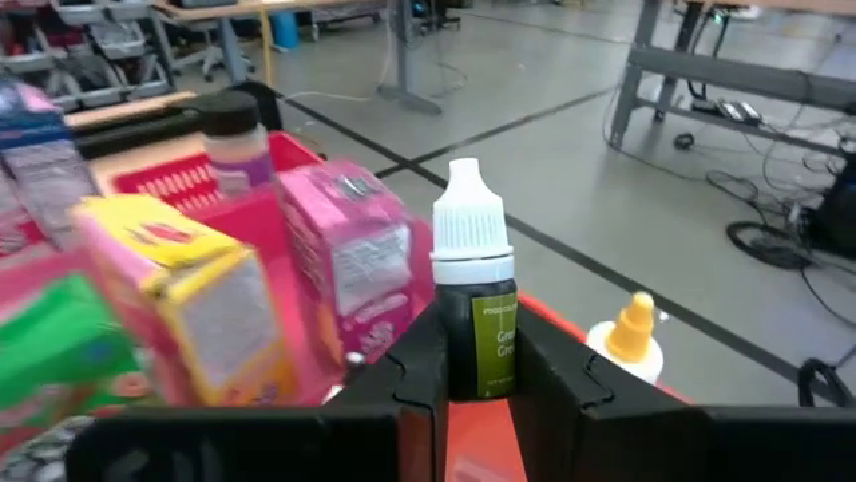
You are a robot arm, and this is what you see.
Question: Give the 3D coordinates of the small bottle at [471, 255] relative to the camera origin, in mm, with the axis convention x right, y down, z forward.
Answer: (8, 2, 83)

